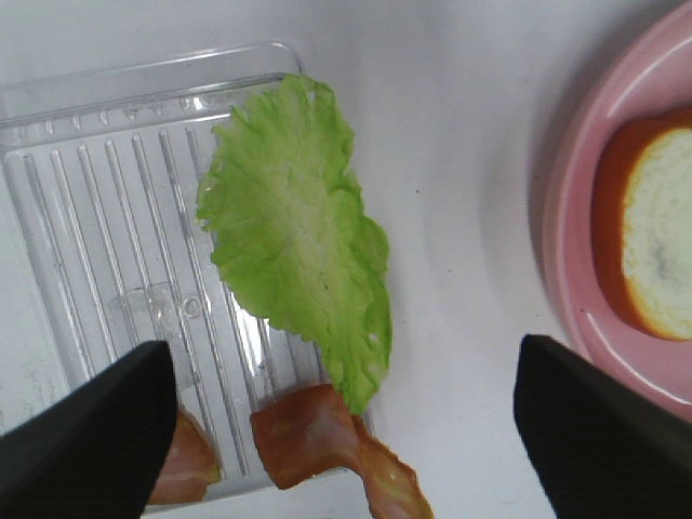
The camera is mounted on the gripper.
(1) Rotating the picture 90 degrees counterclockwise, which would sit farther left, the bacon strip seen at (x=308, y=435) or the lettuce?
Solution: the lettuce
(2) Is the claim 'the plate seen at (x=647, y=81) is not on the right side of the photo' correct?
Solution: no
